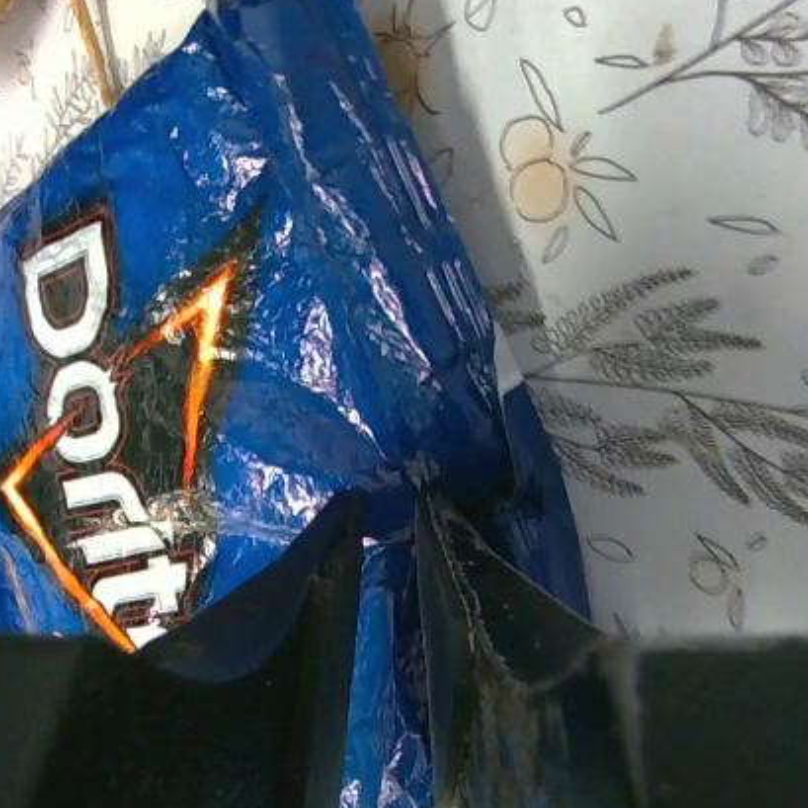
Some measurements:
find the forward offset of the chip bag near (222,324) from the fingertips along the tool axis
Report lengths in inches. Reply in plain English. -> Along where the gripper points, the separation between its tips and the chip bag is 1.2 inches.
In which direction and by how much should the end effector translate sideways to align with the chip bag? Report lengths in inches. Reply in plain English. -> Measured sideways from the fingers, the position of the chip bag is 1.3 inches to the left.
